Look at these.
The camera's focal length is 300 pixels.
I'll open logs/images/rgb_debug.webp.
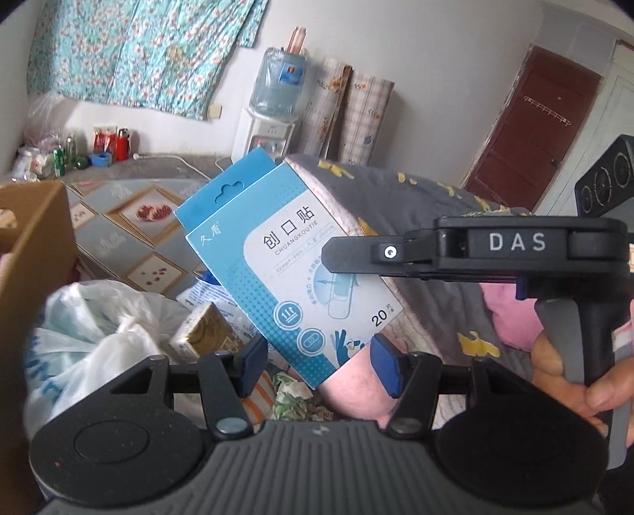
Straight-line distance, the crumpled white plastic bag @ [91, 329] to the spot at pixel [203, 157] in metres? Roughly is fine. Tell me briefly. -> Close to 1.72 m.
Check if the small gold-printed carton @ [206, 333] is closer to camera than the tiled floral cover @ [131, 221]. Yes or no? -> Yes.
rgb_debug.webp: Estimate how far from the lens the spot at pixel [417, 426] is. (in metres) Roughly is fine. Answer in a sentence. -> I'd estimate 0.06 m.
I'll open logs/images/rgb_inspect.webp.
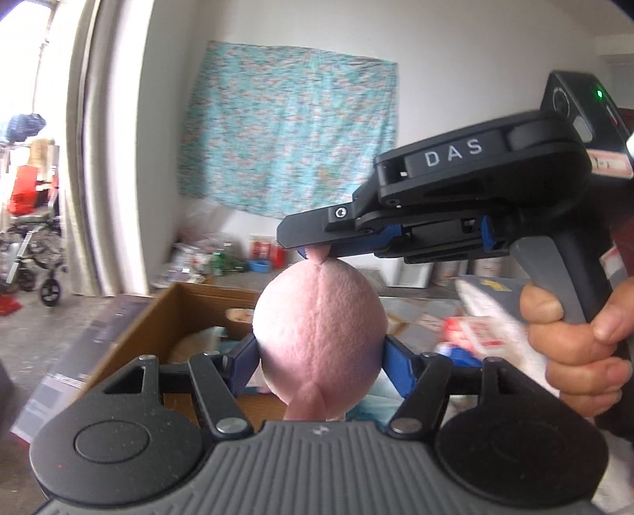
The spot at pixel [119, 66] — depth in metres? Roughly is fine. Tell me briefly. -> Roughly 0.97 m from the viewpoint.
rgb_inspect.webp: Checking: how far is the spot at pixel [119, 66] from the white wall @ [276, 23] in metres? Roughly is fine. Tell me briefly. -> Around 0.99 m.
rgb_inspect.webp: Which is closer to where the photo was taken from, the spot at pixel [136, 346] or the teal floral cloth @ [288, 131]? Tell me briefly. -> The spot at pixel [136, 346], it seems.
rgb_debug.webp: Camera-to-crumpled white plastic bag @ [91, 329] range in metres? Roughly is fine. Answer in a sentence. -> That's 0.16 m.
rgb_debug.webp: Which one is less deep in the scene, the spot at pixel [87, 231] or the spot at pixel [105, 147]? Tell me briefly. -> Should be the spot at pixel [87, 231].
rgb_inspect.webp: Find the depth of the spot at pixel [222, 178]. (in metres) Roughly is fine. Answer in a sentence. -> I'd say 1.74 m.
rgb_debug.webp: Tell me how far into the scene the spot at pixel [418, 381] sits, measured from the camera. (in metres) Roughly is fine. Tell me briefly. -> 0.08 m.
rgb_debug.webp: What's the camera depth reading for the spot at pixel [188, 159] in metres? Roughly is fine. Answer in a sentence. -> The camera is 1.55 m from the spot at pixel [188, 159].
